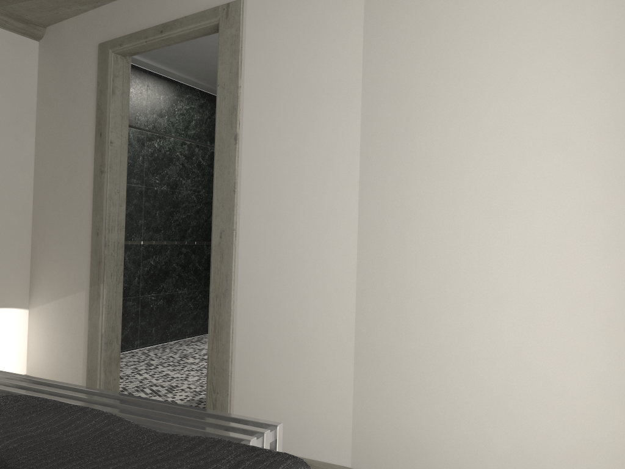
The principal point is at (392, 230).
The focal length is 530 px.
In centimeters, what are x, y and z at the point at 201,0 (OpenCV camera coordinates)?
(-116, -140, 325)

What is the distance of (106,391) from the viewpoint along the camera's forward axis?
2029 mm

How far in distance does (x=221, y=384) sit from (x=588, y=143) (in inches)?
91.4

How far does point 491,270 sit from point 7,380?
204 cm

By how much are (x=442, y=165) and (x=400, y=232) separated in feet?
1.26

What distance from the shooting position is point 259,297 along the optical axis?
2.95m

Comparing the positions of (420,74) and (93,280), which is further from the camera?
(93,280)

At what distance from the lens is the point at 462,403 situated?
2.39 meters

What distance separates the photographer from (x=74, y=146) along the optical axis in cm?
399

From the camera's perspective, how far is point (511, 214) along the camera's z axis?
229cm

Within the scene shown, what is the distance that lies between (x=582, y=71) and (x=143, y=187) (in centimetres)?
456

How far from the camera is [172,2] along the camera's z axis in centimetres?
340

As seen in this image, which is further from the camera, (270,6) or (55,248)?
(55,248)

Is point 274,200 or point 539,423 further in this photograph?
point 274,200

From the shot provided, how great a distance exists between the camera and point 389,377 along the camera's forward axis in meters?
2.60

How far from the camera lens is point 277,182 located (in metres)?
2.92

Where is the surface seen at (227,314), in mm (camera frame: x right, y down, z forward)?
(-937, 478, 3023)

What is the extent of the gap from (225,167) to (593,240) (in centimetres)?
204

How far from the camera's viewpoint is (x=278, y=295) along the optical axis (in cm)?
290

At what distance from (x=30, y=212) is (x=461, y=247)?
12.3ft

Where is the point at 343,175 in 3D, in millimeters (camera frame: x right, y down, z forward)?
(-251, -285, 2765)

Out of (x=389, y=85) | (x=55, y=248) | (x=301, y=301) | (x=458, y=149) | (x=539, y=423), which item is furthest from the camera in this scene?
(x=55, y=248)

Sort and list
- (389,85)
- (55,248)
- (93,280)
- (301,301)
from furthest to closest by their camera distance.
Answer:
(55,248), (93,280), (301,301), (389,85)
